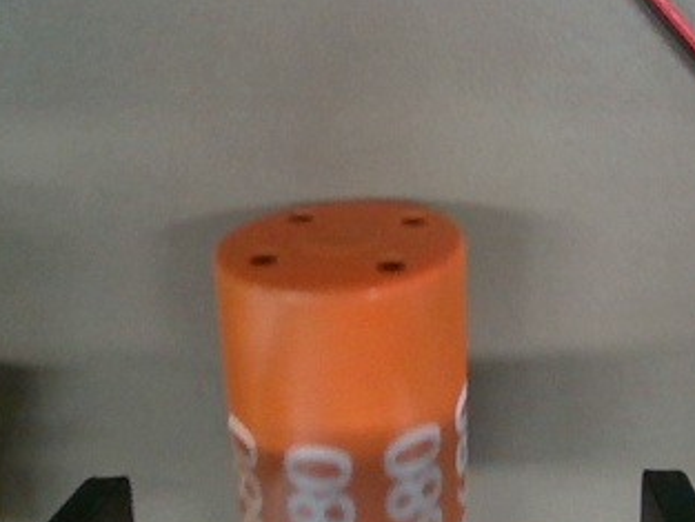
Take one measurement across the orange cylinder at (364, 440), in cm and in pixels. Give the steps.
Physical size ≈ 4.2 cm
Opposite edges: (232, 443), (468, 439)
Size in the image = sqrt((468 - 232)^2 + (443 - 439)^2) = 236 px
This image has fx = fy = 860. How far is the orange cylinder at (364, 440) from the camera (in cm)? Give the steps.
Distance = focal length * physical size / size in the image = 860 * 4.2 / 236 = 15.3 cm
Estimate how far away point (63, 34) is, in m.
0.162
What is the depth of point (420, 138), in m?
0.173
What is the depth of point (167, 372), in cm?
18.5
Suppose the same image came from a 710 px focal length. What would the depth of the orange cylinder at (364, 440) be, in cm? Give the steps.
Distance = focal length * physical size / size in the image = 710 * 4.2 / 236 = 12.6 cm
